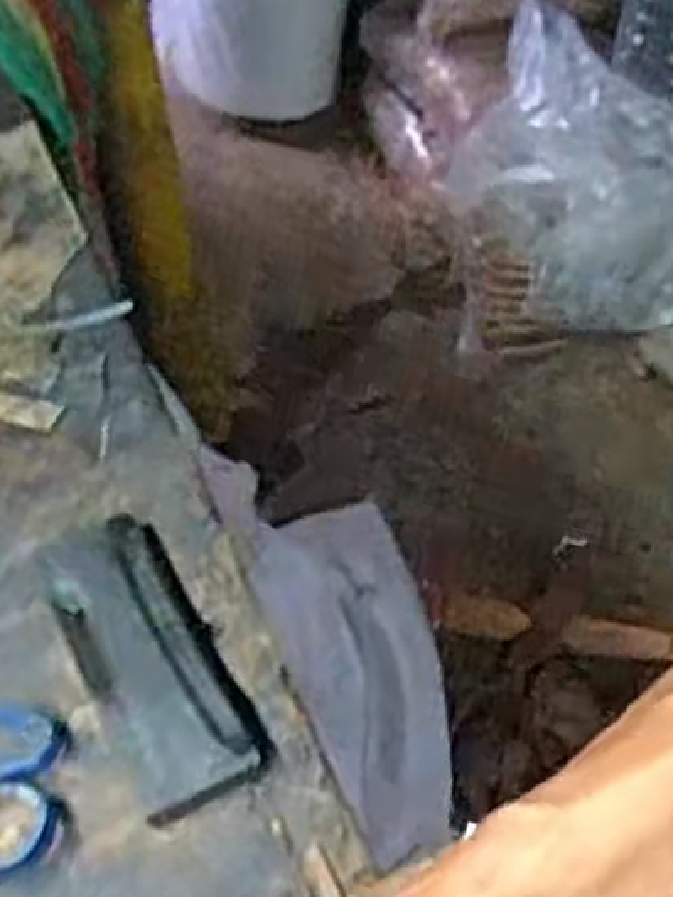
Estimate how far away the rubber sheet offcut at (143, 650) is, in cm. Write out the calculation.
Edge pixels: (89, 528), (215, 798)
Physical size ≈ 13.4 cm
Size in pixels = √((215 − 89)² + (798 − 528)²) = 298 px
Focal length ≈ 1250 px
Distance = focal length × physical size / size in pixels = 1250 × 13.4 / 298 = 56.2 cm
